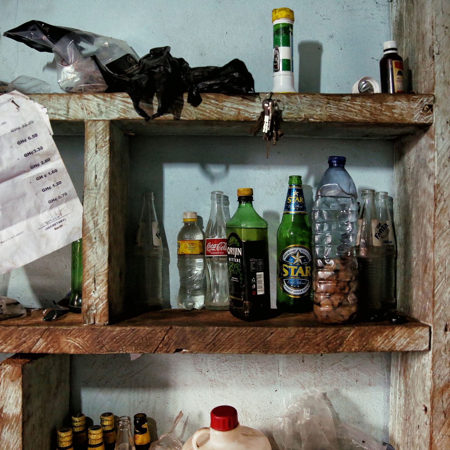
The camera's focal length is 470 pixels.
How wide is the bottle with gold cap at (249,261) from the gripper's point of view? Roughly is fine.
Around 8cm, I'd say.
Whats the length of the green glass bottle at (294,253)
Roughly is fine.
My estimate is 28cm.
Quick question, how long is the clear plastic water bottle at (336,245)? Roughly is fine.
Roughly 32cm at its longest.
